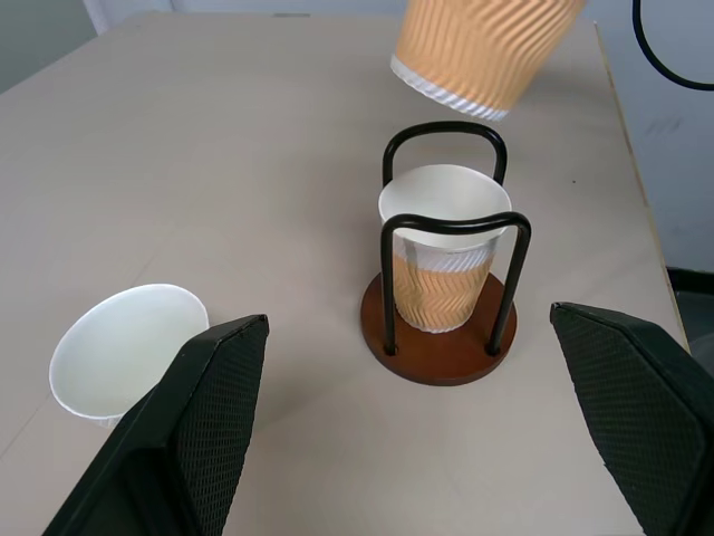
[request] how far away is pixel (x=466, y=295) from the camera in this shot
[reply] About 25.0 centimetres
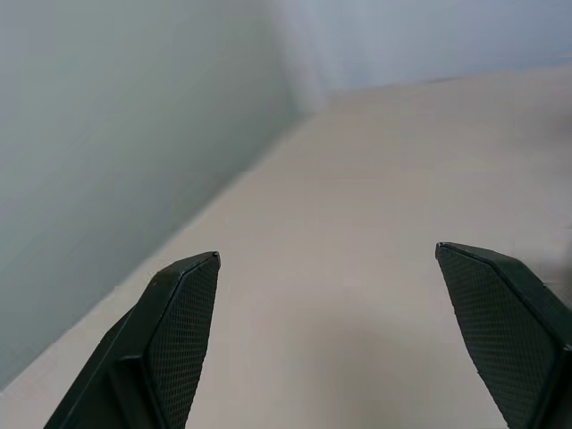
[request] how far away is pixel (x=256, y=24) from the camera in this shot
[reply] About 85.4 centimetres
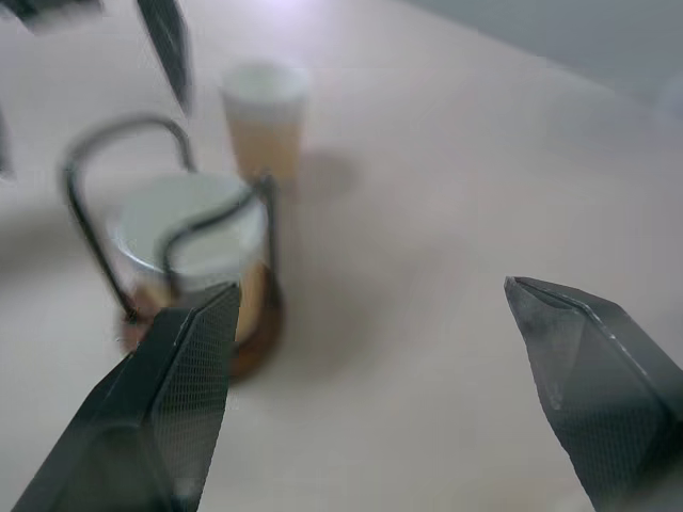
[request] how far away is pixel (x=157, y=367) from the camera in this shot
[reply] About 6.4 centimetres
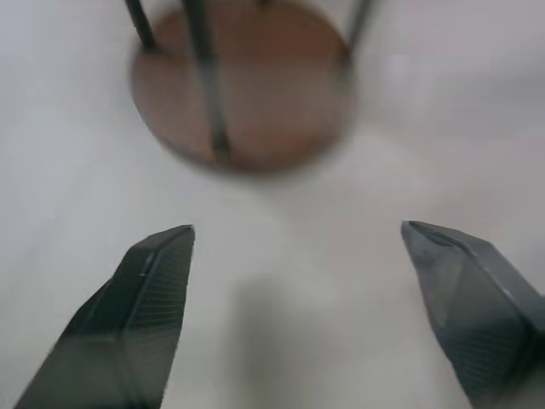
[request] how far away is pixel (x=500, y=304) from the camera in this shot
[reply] About 6.2 centimetres
